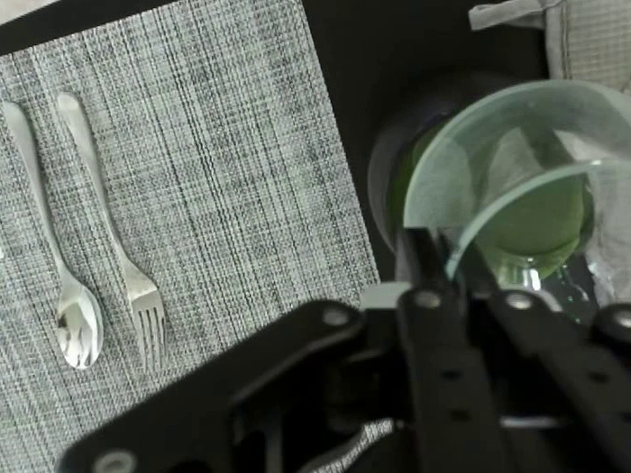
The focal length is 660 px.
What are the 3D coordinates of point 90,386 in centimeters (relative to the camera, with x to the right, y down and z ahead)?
(-15.3, 10.2, 45.5)

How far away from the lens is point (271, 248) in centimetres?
41.0

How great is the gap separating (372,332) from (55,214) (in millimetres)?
344

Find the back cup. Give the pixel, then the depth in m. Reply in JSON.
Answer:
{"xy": [390, 147], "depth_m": 0.293}

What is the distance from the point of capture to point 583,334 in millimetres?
122

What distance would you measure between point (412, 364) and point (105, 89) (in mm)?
340

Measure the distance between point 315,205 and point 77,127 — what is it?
5.98 inches

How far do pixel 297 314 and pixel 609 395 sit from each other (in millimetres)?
54

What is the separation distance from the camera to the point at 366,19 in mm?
363

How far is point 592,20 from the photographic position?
343 mm

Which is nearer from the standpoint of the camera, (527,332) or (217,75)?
(527,332)

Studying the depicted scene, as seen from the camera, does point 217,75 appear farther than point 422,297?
Yes

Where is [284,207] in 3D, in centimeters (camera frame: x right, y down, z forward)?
(-1.9, -1.8, 40.1)

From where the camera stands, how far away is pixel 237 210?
1.329 feet

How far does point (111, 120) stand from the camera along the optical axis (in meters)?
0.40

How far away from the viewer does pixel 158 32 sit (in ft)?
1.24

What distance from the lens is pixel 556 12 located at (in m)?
0.34

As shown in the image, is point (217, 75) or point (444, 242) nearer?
point (444, 242)
